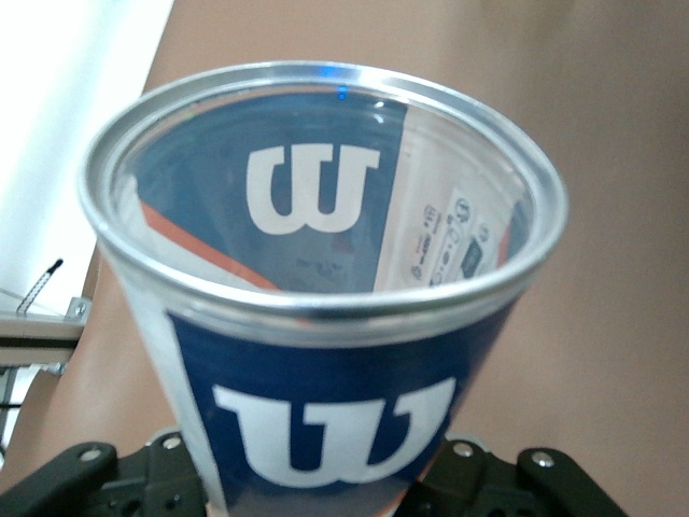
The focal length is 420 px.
point (657, 35) camera range (centimetres) = 28
Euclidean point (243, 444)–point (215, 322) (centimetres) = 3
camera depth of point (215, 322) (centimetres) = 6
distance from camera to point (8, 303) (centimetres) = 45
range to point (382, 319) (centimetres) = 6
